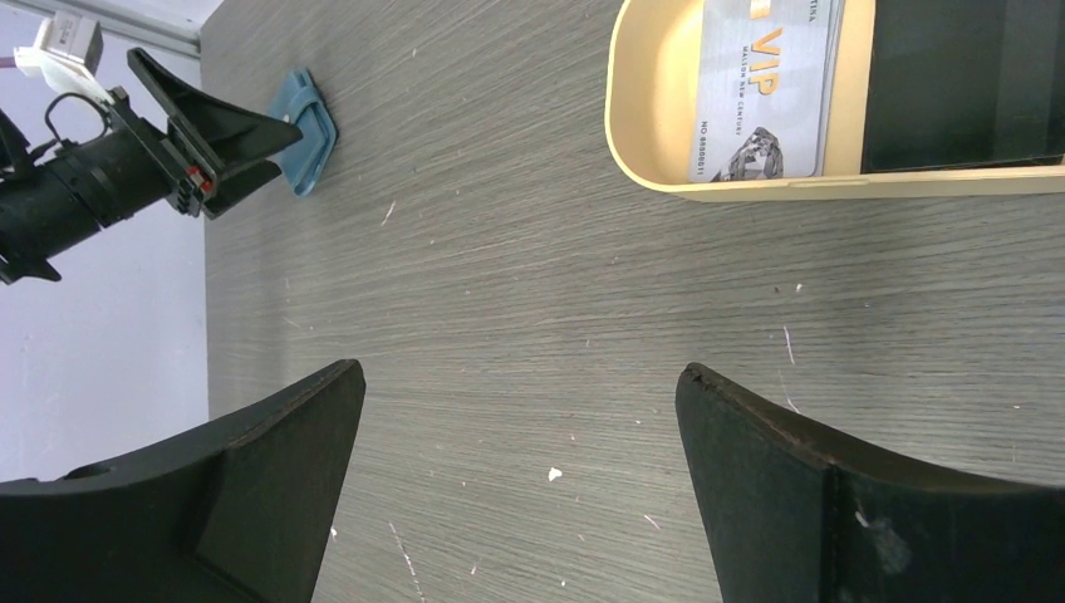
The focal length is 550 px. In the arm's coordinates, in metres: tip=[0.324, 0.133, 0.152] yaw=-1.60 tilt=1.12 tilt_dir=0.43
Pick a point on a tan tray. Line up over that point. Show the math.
Tan tray: at (652, 69)
Going straight down, the gripper lands at: (722, 361)
Error right in the picture ≈ -0.022 m
Error up in the picture ≈ 0.139 m
Picture right, in the arm's axes = (cos(yaw), sin(yaw)) = (cos(-1.60), sin(-1.60)) = (-0.029, -1.000)
Picture up, in the arm's axes = (-sin(yaw), cos(yaw)) = (1.000, -0.029)
Move = error right × picture right + error up × picture up = -0.022 × (-0.029, -1.000) + 0.139 × (1.000, -0.029) = (0.140, 0.018) m
New position = tip + move = (0.324, 0.133) + (0.140, 0.018) = (0.464, 0.151) m
Length of the move = √(0.140² + 0.018²) = 0.141 m
Lined up to begin with (within 0.02 m)? 0.141 ≥ 0.02, so no
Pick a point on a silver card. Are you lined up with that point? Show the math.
Silver card: at (764, 65)
Going straight down, the gripper lands at: (722, 361)
Error right in the picture ≈ 0.028 m
Error up in the picture ≈ 0.127 m
Picture right, in the arm's axes = (cos(yaw), sin(yaw)) = (cos(-1.60), sin(-1.60)) = (-0.029, -1.000)
Picture up, in the arm's axes = (-sin(yaw), cos(yaw)) = (1.000, -0.029)
Move = error right × picture right + error up × picture up = 0.028 × (-0.029, -1.000) + 0.127 × (1.000, -0.029) = (0.126, -0.032) m
New position = tip + move = (0.324, 0.133) + (0.126, -0.032) = (0.450, 0.101) m
Length of the move = √(0.126² + (-0.032)²) = 0.130 m
Lined up (within 0.02 m)? 0.130 ≥ 0.02, so no
